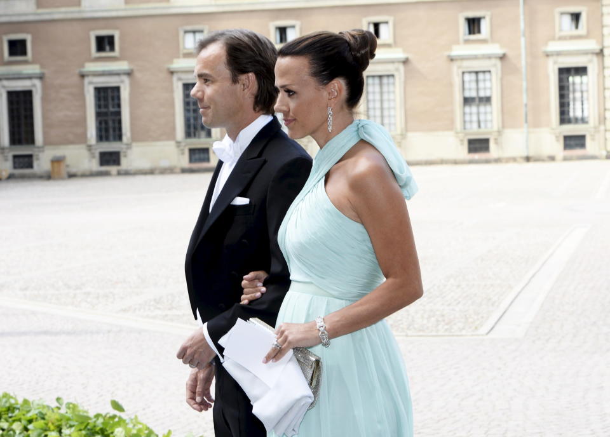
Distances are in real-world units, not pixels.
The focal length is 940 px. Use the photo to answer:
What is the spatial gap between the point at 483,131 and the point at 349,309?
142ft

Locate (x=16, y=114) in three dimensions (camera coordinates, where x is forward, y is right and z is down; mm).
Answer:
(46562, -14335, -5168)

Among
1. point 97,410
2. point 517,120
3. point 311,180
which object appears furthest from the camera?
point 517,120

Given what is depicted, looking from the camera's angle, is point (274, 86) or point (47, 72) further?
point (47, 72)

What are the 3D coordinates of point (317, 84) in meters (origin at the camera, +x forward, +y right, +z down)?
(2.23, 0.03, -0.32)

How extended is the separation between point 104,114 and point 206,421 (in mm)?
42546

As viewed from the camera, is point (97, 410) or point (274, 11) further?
point (274, 11)

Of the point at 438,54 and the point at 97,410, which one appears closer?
the point at 97,410

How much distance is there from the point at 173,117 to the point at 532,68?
17.4m

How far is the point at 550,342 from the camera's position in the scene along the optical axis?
6727mm

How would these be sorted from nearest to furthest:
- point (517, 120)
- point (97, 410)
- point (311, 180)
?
point (311, 180)
point (97, 410)
point (517, 120)

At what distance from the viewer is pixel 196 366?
8.49 feet

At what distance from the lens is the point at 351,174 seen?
212 cm

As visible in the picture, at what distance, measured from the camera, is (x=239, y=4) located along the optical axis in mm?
45531

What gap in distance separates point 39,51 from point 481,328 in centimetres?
4246

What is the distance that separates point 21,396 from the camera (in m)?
5.56

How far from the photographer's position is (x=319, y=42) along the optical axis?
7.26ft

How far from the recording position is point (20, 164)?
4606cm

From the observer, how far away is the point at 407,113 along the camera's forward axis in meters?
45.0

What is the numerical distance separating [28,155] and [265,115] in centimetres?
4553

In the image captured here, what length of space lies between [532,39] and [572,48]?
6.54 feet

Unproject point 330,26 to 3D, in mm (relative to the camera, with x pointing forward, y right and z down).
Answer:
(45656, 1224, -9345)

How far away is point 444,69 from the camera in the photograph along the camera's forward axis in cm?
4500
